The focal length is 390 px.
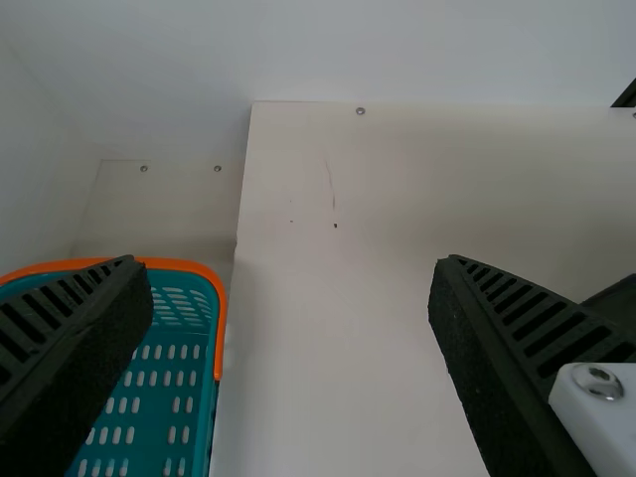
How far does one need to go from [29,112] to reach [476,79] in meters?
0.669

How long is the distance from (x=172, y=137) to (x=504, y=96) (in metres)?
0.562

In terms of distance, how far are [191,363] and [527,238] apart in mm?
494

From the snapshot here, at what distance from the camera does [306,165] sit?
55.1 cm

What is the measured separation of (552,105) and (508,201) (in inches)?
8.34

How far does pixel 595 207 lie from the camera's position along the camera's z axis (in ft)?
1.712

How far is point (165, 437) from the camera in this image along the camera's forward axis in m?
0.512

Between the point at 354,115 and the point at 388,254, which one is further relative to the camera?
the point at 354,115

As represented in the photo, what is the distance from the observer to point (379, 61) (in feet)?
1.781

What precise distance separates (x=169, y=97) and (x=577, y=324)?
0.651 m

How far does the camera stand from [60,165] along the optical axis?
2.106 feet

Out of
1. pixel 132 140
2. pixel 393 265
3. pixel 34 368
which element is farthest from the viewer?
pixel 132 140

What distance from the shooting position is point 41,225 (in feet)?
1.985

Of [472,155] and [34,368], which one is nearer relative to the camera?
[34,368]

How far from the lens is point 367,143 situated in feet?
1.870

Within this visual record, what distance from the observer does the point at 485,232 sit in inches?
19.79

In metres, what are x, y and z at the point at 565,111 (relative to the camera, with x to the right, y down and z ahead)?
(0.390, -0.190, 0.604)

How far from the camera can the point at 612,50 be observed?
0.526m

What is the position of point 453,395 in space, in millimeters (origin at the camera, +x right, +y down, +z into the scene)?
(145, 173, 411)

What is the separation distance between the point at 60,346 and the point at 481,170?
56.2cm

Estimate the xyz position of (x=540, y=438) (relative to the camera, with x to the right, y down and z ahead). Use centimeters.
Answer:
(3.6, 3.4, 6.2)

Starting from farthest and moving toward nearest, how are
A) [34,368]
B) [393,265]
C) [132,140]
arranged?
[132,140]
[393,265]
[34,368]
